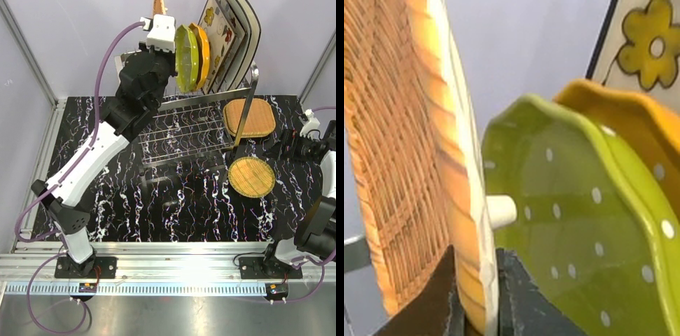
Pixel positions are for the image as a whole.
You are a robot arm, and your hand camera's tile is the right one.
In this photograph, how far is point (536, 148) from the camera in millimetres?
291

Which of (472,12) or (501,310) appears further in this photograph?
(472,12)

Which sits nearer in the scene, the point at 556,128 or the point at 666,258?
the point at 666,258

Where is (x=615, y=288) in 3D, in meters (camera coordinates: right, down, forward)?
(0.043, 0.051, 0.238)

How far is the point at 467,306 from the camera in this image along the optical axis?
3.96 inches

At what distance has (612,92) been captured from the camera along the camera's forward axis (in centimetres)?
25.8

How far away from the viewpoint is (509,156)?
1.052 ft

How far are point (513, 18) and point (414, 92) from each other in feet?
1.072

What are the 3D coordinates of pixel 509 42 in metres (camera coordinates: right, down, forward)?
(-0.003, -0.106, 0.489)

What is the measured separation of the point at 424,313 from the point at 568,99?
207 mm

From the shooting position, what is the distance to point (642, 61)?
32.1 centimetres

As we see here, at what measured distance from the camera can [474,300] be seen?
10.1 centimetres

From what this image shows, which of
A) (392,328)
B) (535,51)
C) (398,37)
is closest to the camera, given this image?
(392,328)

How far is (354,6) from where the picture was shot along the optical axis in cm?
20.3

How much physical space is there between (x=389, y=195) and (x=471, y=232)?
0.132 metres

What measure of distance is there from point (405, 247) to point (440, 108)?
127mm

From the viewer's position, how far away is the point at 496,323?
9.4cm

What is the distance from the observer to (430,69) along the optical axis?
0.097 m

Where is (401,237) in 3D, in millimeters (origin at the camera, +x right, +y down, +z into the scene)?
(-42, 27, 214)

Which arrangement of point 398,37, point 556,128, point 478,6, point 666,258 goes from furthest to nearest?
1. point 478,6
2. point 556,128
3. point 666,258
4. point 398,37

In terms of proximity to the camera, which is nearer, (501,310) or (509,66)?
(501,310)

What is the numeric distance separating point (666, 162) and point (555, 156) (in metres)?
0.058

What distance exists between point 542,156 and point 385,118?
103 mm
